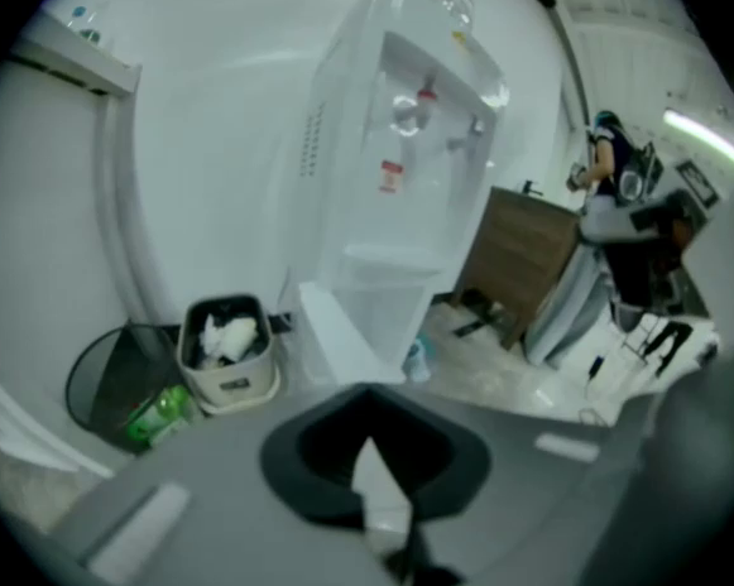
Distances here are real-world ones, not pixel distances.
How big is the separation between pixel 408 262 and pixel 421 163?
0.159m

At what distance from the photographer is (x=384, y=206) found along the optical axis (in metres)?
0.262

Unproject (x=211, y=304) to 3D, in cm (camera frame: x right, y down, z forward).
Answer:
(-41.8, 3.4, 43.1)

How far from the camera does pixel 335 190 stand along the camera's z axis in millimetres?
210

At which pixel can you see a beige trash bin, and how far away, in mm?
(228, 352), 347 mm

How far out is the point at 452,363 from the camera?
72.9cm

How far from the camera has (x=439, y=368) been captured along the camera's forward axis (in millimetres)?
694

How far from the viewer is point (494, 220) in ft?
2.751

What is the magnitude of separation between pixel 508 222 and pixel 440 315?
0.597 metres

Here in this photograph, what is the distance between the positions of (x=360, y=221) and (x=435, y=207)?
0.473 ft

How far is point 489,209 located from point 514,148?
436mm

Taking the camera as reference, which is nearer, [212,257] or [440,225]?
[440,225]

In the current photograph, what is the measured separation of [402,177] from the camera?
249 mm

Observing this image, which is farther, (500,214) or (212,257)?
(500,214)

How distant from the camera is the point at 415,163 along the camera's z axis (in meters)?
0.245

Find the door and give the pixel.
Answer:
(327, 331)

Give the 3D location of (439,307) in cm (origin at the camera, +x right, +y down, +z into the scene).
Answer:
(42.1, 8.6, 107.5)

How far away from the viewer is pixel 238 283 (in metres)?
0.518

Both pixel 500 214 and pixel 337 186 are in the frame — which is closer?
pixel 337 186
